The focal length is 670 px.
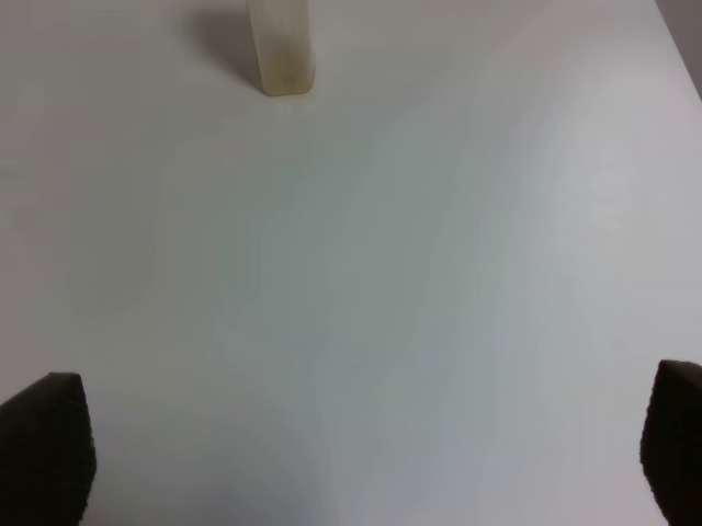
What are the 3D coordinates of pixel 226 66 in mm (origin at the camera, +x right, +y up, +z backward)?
(-90, 140, -474)

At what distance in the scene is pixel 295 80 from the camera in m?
0.443

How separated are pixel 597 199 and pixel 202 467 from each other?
279mm

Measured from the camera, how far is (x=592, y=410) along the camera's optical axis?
1.098 feet

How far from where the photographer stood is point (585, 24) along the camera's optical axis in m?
0.527

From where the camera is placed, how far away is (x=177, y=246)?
38.1 cm

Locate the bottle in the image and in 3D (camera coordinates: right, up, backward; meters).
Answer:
(282, 49), at (-0.045, 0.135, -0.424)

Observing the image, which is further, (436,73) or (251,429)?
(436,73)

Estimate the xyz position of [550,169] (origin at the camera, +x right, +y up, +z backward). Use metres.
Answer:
(0.126, 0.061, -0.430)

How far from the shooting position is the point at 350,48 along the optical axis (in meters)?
0.492

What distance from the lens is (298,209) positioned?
400 millimetres

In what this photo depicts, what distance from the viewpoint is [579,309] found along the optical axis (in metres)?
0.369

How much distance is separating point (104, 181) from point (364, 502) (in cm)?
24.4

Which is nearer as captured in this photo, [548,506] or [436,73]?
[548,506]

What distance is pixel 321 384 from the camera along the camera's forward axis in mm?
336

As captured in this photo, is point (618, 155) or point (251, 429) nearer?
point (251, 429)

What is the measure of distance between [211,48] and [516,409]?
0.330 metres

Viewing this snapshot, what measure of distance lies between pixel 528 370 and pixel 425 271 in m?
0.079
